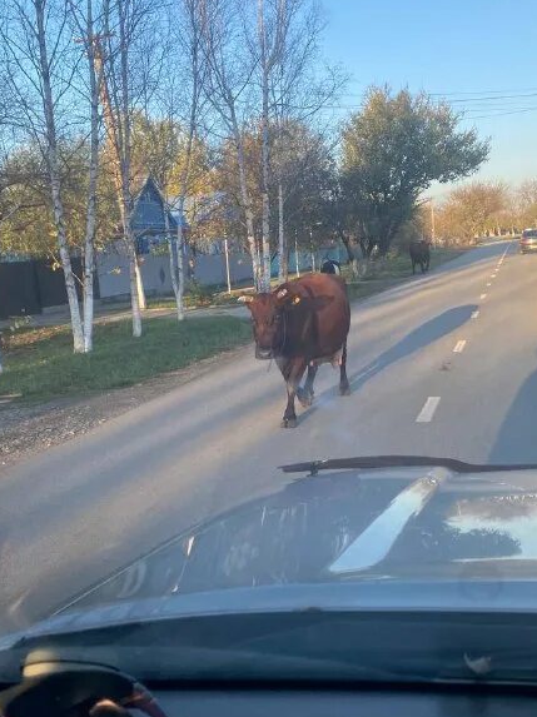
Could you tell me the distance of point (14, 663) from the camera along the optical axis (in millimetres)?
2580

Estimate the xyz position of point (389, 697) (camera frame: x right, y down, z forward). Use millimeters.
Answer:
(290, 811, 2292)

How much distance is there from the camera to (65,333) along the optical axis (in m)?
25.5

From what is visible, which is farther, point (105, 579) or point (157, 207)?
point (157, 207)

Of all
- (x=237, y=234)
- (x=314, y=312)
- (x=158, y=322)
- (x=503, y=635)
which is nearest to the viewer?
(x=503, y=635)

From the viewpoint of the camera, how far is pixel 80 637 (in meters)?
2.61

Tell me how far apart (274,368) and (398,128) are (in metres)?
30.7

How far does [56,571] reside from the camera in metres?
5.93

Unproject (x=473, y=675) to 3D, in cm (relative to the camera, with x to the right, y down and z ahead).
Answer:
(48, 74, 225)

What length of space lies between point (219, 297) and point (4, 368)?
18567mm

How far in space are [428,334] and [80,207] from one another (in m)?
8.50

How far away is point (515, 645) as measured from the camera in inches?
88.9

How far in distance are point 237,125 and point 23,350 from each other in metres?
10.5

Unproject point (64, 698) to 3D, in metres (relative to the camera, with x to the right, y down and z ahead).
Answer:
(-0.43, 0.72, 2.01)

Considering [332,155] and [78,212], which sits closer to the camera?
[78,212]

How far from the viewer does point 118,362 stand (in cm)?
1824

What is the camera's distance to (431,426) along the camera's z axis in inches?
386

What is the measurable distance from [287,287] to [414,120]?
36433 millimetres

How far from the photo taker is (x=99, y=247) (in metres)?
29.7

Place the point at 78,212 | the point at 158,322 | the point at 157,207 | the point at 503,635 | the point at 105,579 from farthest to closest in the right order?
the point at 157,207 > the point at 158,322 > the point at 78,212 > the point at 105,579 > the point at 503,635

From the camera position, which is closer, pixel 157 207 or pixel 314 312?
pixel 314 312

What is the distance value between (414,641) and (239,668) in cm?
45

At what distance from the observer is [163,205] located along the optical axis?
26365mm
